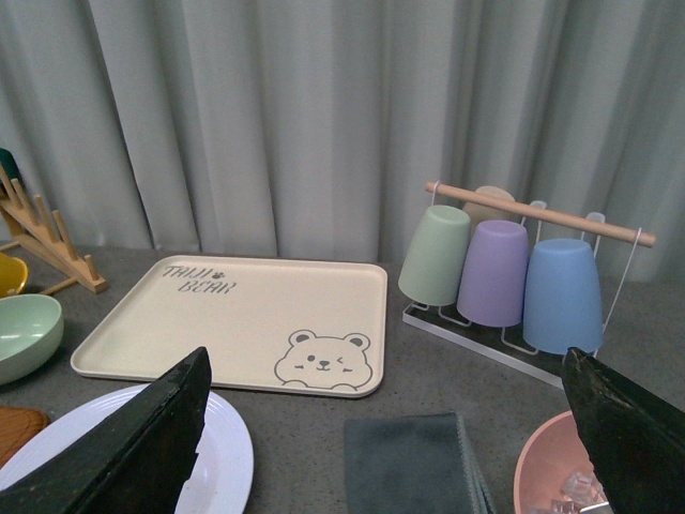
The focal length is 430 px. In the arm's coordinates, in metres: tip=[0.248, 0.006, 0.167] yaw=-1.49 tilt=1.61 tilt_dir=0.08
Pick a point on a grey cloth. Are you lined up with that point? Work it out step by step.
Grey cloth: pixel (412, 465)
Going straight down, the gripper lands: below the picture
Offset right in the picture ≈ 0.046 m
Offset up in the picture ≈ 0.175 m
Picture right, in the arm's axes = (cos(yaw), sin(yaw)) = (cos(-1.49), sin(-1.49)) = (0.081, -0.997)
Picture up, in the arm's axes = (-sin(yaw), cos(yaw)) = (0.997, 0.081)
Move = offset right * picture right + offset up * picture up = 0.046 * (0.081, -0.997) + 0.175 * (0.997, 0.081) = (0.178, -0.032) m
New position = tip + move = (0.248, 0.006) + (0.178, -0.032) = (0.426, -0.026) m
Distance to move = sqrt(0.178^2 + (-0.032)^2) = 0.181 m
Lined up (within 0.02 m)? 0.181 >= 0.02, so no
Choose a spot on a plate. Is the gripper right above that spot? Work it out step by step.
Plate: pixel (217, 487)
Going straight down, the gripper lands: below the picture
Offset right in the picture ≈ -0.120 m
Offset up in the picture ≈ 0.148 m
Picture right, in the arm's axes = (cos(yaw), sin(yaw)) = (cos(-1.49), sin(-1.49)) = (0.081, -0.997)
Picture up, in the arm's axes = (-sin(yaw), cos(yaw)) = (0.997, 0.081)
Move = offset right * picture right + offset up * picture up = -0.120 * (0.081, -0.997) + 0.148 * (0.997, 0.081) = (0.138, 0.132) m
New position = tip + move = (0.248, 0.006) + (0.138, 0.132) = (0.386, 0.138) m
Distance to move = sqrt(0.138^2 + 0.132^2) = 0.191 m
Lined up (within 0.02 m)? 0.191 >= 0.02, so no
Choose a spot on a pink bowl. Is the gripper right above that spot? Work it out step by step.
Pink bowl: pixel (543, 466)
Going straight down, the gripper lands: below the picture
Offset right in the picture ≈ 0.138 m
Offset up in the picture ≈ 0.136 m
Picture right, in the arm's axes = (cos(yaw), sin(yaw)) = (cos(-1.49), sin(-1.49)) = (0.081, -0.997)
Picture up, in the arm's axes = (-sin(yaw), cos(yaw)) = (0.997, 0.081)
Move = offset right * picture right + offset up * picture up = 0.138 * (0.081, -0.997) + 0.136 * (0.997, 0.081) = (0.147, -0.127) m
New position = tip + move = (0.248, 0.006) + (0.147, -0.127) = (0.395, -0.121) m
Distance to move = sqrt(0.147^2 + (-0.127)^2) = 0.194 m
Lined up (within 0.02 m)? 0.194 >= 0.02, so no
